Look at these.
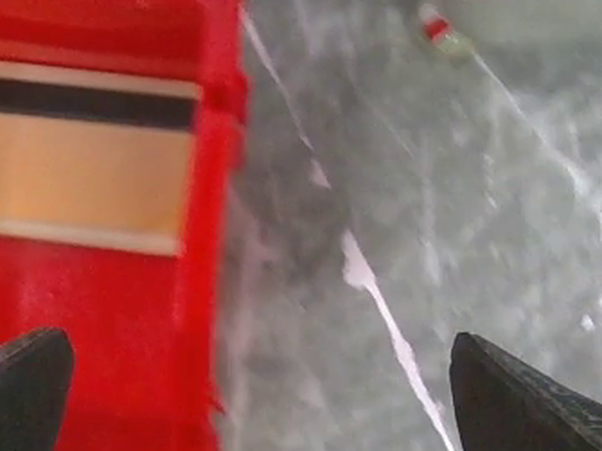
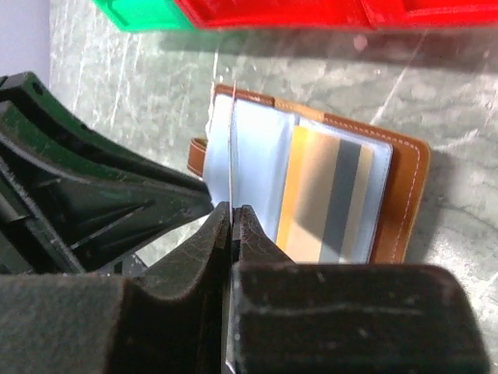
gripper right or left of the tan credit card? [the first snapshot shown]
right
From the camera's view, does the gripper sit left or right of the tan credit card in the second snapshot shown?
left
